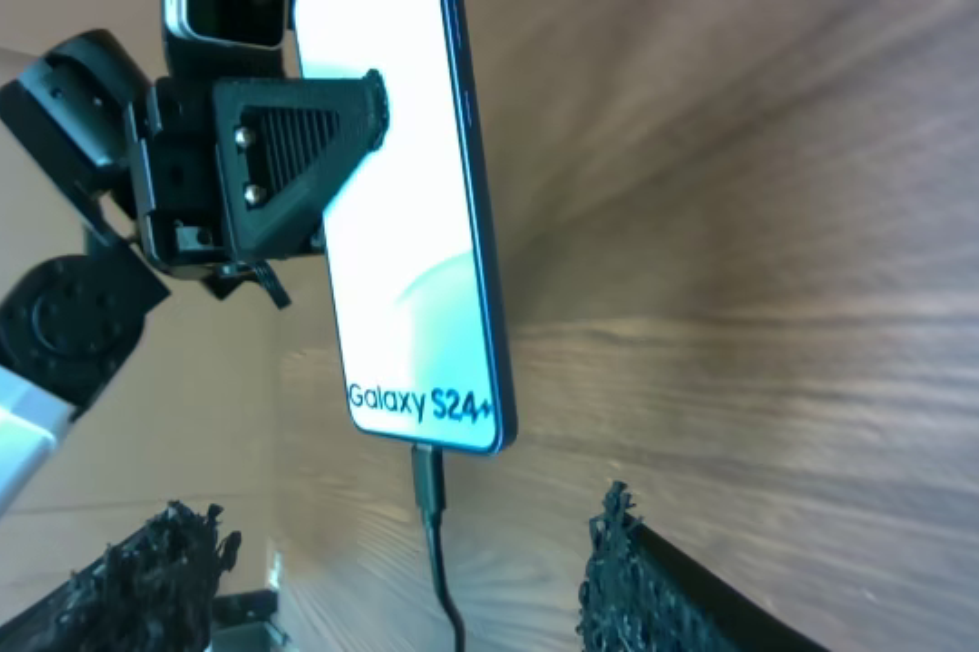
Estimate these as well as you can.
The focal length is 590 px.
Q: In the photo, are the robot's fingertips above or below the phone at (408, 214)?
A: below
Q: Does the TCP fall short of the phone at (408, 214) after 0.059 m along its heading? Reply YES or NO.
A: YES
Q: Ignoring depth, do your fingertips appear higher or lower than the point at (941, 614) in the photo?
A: higher
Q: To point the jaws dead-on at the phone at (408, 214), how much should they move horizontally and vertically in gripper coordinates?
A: left: 0.001 m; up: 0.028 m
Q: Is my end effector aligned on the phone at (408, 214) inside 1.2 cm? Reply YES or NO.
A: NO
